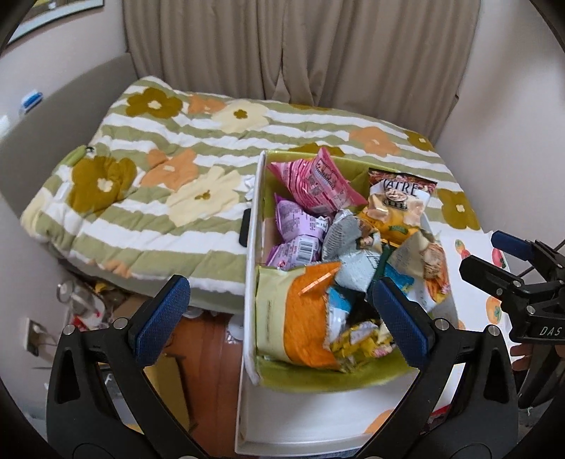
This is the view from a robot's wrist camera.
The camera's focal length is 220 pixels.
the orange bag @ <299, 318> depth from viewpoint:
180 mm
distance camera to the spot at pixel <112, 184>:
589 mm
distance between the spot at pixel <372, 243> and the orange bag @ <299, 318>:
136 mm
the striped flower quilt @ <176, 170> distance from viewpoint:
728 mm
